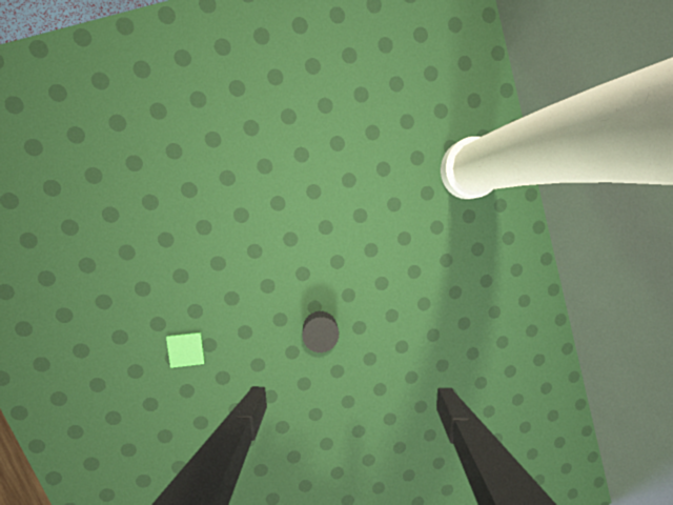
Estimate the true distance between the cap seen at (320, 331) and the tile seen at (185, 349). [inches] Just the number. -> 7.9
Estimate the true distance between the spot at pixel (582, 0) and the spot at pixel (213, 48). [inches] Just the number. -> 17.7
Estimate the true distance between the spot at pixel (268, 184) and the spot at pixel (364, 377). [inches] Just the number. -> 13.2
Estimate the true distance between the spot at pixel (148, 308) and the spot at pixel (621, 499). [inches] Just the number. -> 34.4
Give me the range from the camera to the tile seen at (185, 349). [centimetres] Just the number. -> 40.0
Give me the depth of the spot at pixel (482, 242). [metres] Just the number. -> 0.438
